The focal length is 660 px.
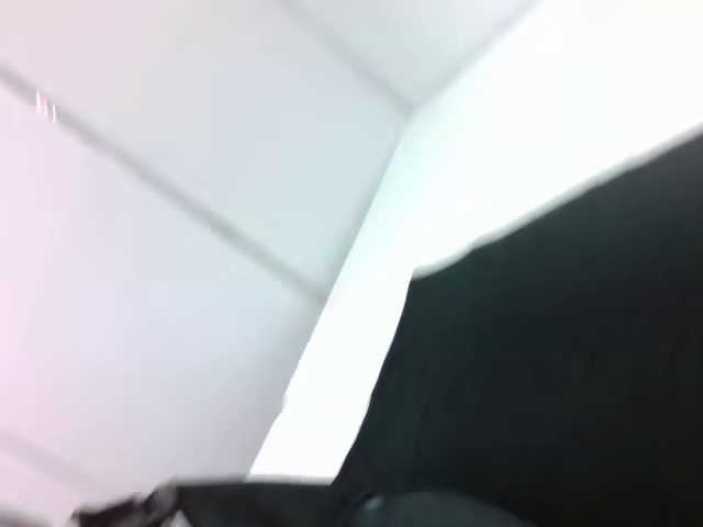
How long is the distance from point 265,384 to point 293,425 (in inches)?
7.71

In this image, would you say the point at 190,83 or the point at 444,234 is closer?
the point at 444,234

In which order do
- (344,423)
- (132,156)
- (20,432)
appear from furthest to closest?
(132,156), (20,432), (344,423)

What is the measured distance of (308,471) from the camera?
73.7 centimetres

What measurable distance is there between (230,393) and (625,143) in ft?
2.203

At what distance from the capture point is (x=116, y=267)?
3.129ft

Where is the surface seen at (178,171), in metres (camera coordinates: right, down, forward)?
(-0.275, -0.143, 1.023)

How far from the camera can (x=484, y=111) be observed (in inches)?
37.47

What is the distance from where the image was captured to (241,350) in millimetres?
1028

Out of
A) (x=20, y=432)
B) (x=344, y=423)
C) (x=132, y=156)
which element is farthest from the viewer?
(x=132, y=156)

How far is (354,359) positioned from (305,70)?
0.585 meters

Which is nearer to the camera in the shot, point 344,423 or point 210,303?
point 344,423

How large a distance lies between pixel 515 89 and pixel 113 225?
594 millimetres

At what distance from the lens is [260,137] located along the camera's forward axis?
1.103 m

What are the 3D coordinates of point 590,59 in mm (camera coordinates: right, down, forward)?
(262, -232, 757)

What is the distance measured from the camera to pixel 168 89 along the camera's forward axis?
1038mm

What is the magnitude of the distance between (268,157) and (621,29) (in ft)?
1.891

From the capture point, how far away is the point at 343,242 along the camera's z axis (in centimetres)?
115.1

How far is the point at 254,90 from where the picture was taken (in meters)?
1.113

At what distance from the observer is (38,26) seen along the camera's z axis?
0.959m

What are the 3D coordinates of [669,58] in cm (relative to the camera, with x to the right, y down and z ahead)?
(28.5, -18.9, 61.6)

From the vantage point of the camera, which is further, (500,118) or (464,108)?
(464,108)

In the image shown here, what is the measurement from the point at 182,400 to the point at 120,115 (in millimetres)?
431
